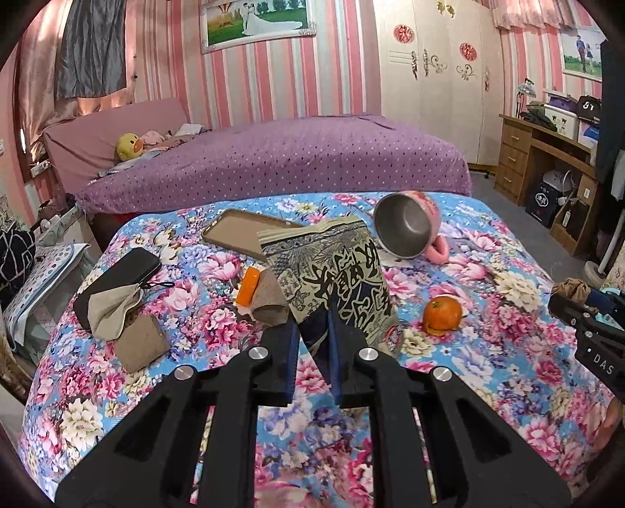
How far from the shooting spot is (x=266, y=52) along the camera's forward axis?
2.02 m

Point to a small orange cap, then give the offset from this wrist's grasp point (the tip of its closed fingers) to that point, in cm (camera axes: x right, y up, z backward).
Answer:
[250, 287], offset (-5.8, -0.2, -9.2)

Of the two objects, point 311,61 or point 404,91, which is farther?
point 311,61

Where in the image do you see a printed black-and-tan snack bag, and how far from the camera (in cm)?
[332,270], 12.2 cm

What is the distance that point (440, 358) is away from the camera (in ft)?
0.55

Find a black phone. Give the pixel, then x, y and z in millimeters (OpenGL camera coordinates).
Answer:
(121, 274), at (-266, -35, -259)

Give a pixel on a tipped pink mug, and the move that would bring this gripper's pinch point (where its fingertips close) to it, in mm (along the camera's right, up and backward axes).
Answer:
[406, 231], offset (125, 58, -172)

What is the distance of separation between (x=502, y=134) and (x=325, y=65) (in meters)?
1.99

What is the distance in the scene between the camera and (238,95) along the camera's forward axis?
7.567 feet

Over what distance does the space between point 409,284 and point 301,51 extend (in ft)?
9.44

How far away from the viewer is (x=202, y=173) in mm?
883

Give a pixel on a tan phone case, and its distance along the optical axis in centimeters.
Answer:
(242,235), 32.9 centimeters

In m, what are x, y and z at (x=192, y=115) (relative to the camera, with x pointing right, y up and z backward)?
(-1.469, 1.647, -2.380)

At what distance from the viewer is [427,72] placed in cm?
166.3

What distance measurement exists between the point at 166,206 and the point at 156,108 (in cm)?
179.4

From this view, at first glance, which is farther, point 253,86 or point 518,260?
point 253,86

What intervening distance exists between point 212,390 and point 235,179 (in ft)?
3.07

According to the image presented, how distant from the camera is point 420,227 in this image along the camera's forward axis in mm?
295

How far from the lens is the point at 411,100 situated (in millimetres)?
1844

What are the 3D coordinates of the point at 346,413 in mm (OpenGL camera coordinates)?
(24, -116, -141)

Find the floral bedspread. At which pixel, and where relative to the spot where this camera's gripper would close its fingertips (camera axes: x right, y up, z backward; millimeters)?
[488,352], offset (161, -59, -31)

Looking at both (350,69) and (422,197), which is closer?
(422,197)

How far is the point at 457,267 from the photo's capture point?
252 millimetres
